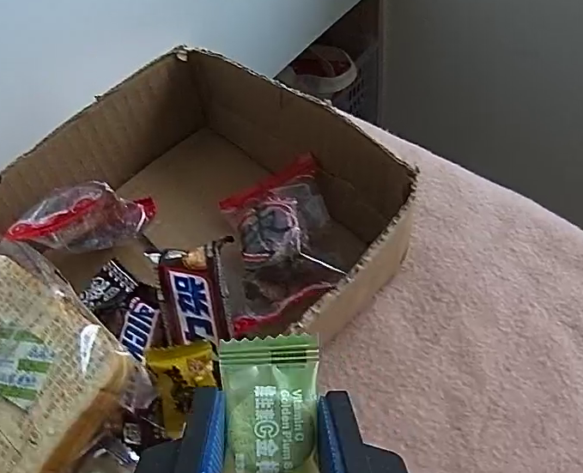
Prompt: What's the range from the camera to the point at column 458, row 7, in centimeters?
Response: 64.0

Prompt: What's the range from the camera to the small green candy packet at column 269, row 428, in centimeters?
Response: 11.3

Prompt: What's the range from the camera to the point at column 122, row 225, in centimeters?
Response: 25.7

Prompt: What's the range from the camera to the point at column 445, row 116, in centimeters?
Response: 79.9

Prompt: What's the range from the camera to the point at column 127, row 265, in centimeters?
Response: 26.7

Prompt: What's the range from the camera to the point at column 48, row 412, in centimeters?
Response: 18.0

